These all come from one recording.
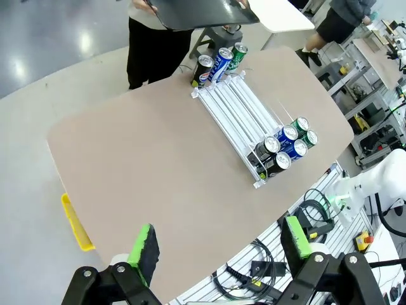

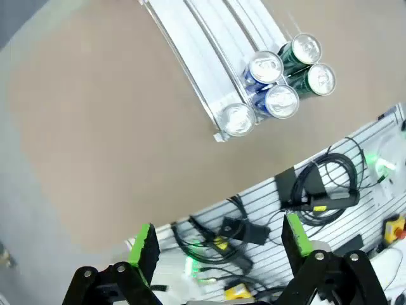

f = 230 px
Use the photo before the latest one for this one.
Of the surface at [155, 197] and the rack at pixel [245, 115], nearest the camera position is the surface at [155, 197].
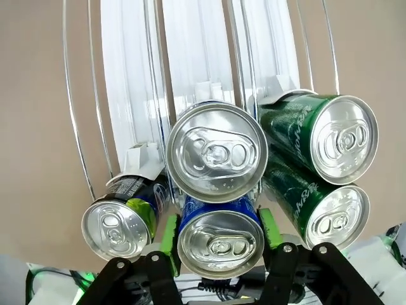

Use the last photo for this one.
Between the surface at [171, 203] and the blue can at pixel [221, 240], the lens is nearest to the blue can at pixel [221, 240].
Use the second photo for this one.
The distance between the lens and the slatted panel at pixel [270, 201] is 647 millimetres.
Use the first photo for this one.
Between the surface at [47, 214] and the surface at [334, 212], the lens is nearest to the surface at [334, 212].
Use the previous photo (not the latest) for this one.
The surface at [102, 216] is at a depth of 535 millimetres.
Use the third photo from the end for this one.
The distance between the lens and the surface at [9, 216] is 1078 millimetres.
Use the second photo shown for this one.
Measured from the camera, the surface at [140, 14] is 435 millimetres away.
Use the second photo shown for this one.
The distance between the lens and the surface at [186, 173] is 497 millimetres.
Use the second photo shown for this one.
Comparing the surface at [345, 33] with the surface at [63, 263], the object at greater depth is the surface at [63, 263].
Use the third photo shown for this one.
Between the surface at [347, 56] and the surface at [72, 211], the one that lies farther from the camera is the surface at [72, 211].
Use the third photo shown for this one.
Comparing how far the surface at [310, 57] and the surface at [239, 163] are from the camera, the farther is the surface at [310, 57].
